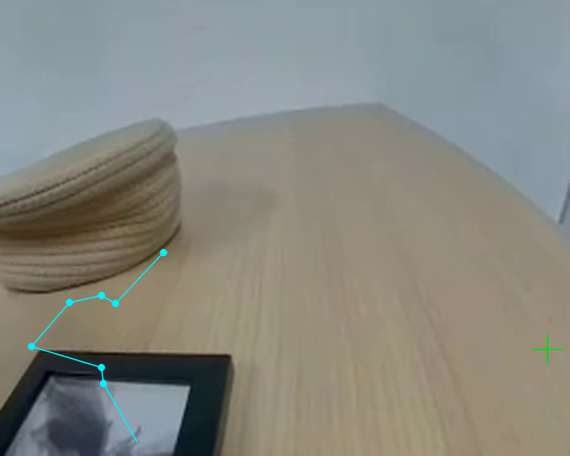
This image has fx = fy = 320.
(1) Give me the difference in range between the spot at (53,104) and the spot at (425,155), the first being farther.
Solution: Roughly 33.1 cm.
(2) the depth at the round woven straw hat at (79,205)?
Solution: It's roughly 18.0 cm from the lens.
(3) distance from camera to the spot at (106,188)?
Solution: Close to 18.5 cm.
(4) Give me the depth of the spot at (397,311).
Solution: 17.7 cm from the camera.
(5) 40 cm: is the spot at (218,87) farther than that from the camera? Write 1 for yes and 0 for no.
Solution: 1
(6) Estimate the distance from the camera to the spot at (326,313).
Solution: I'd estimate 17.7 cm.
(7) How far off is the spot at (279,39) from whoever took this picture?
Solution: Around 74.0 cm.
